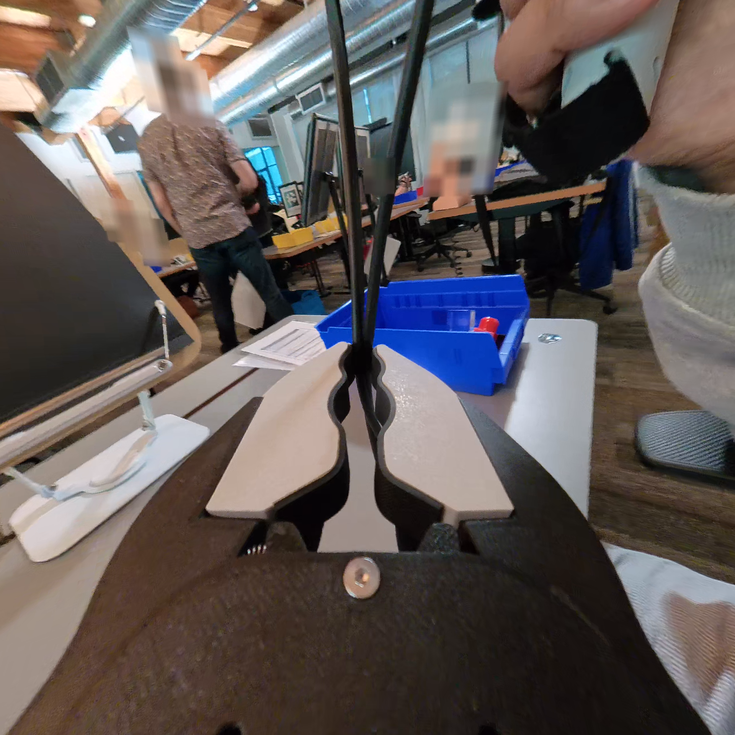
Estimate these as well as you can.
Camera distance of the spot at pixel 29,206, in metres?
0.367 metres
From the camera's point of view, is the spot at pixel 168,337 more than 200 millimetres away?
yes
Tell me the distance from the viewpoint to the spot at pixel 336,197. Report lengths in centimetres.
111.4 centimetres
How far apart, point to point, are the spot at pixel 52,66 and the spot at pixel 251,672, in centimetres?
561.8 centimetres
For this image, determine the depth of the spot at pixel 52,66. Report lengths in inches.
127.9 inches
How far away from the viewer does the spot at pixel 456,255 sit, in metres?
3.949 metres
